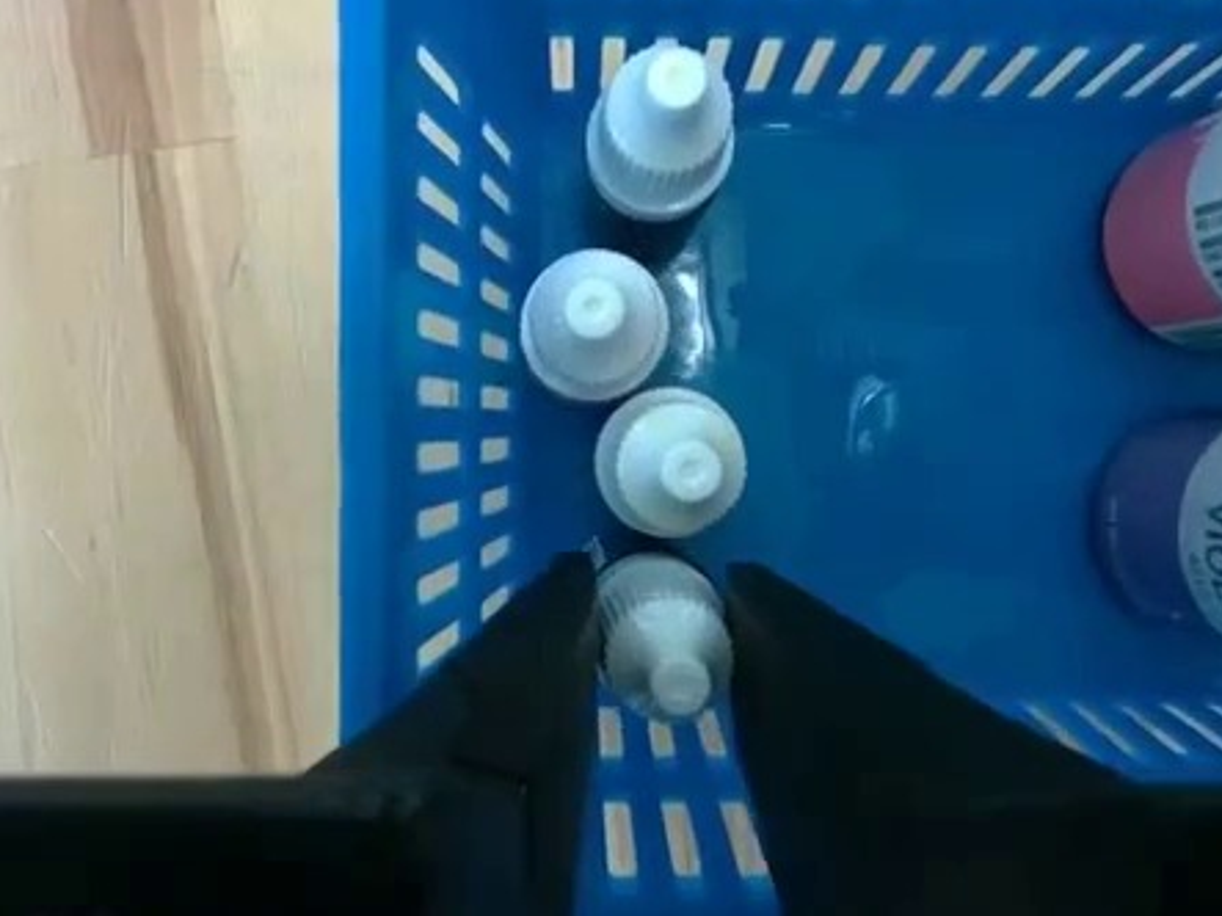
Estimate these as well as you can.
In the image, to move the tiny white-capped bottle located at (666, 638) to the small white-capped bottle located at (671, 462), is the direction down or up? up
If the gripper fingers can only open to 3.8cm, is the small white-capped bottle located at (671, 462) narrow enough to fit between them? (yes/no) yes
